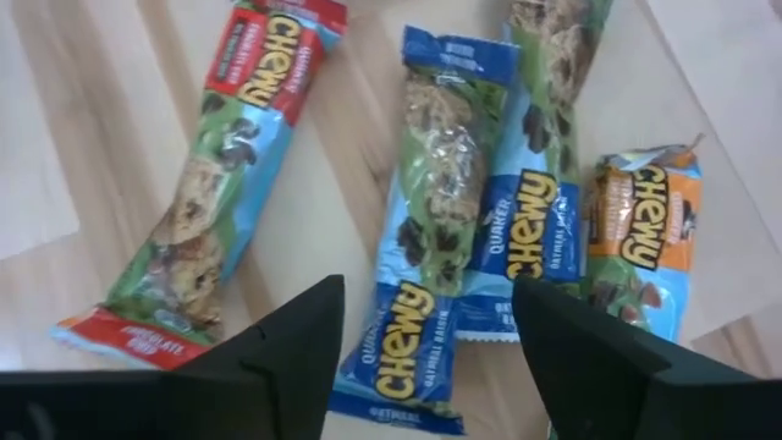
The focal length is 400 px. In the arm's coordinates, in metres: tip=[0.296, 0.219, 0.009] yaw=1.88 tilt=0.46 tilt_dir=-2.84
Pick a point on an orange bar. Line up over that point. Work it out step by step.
Orange bar: at (642, 232)
Where the gripper would land: (428, 289)
Error right in the picture ≈ 0.067 m
Error up in the picture ≈ 0.017 m
Picture right, in the arm's axes = (cos(yaw), sin(yaw)) = (cos(1.88), sin(1.88)) = (-0.304, 0.953)
Picture up, in the arm's axes = (-sin(yaw), cos(yaw)) = (-0.953, -0.304)
Move = error right · picture right + error up · picture up = 0.067 · (-0.304, 0.953) + 0.017 · (-0.953, -0.304) = (-0.037, 0.059) m
Goal = tip + move = (0.296, 0.219) + (-0.037, 0.059) = (0.259, 0.278) m
Length of the move = √((-0.037)² + 0.059²) = 0.070 m
Lined up before moving (within 0.02 m)? 0.070 ≥ 0.02, so no
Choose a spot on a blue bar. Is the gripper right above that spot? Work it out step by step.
Blue bar: at (435, 220)
Where the gripper would land: (428, 289)
Error right in the picture ≈ 0.002 m
Error up in the picture ≈ 0.020 m
Picture right, in the arm's axes = (cos(yaw), sin(yaw)) = (cos(1.88), sin(1.88)) = (-0.304, 0.953)
Picture up, in the arm's axes = (-sin(yaw), cos(yaw)) = (-0.953, -0.304)
Move = error right · picture right + error up · picture up = 0.002 · (-0.304, 0.953) + 0.020 · (-0.953, -0.304) = (-0.020, -0.004) m
Goal = tip + move = (0.296, 0.219) + (-0.020, -0.004) = (0.276, 0.215) m
Length of the move = √((-0.020)² + (-0.004)²) = 0.02040 m
Lined up (within 0.02 m)? 0.02040 ≥ 0.02, so no
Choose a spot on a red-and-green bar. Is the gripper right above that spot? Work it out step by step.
Red-and-green bar: at (209, 209)
Where the gripper would land: (428, 289)
Error right in the picture ≈ -0.064 m
Error up in the picture ≈ 0.024 m
Picture right, in the arm's axes = (cos(yaw), sin(yaw)) = (cos(1.88), sin(1.88)) = (-0.304, 0.953)
Picture up, in the arm's axes = (-sin(yaw), cos(yaw)) = (-0.953, -0.304)
Move = error right · picture right + error up · picture up = -0.064 · (-0.304, 0.953) + 0.024 · (-0.953, -0.304) = (-0.003, -0.068) m
Goal = tip + move = (0.296, 0.219) + (-0.003, -0.068) = (0.293, 0.151) m
Length of the move = √((-0.003)² + (-0.068)²) = 0.068 m
Lined up (within 0.02 m)? 0.068 ≥ 0.02, so no
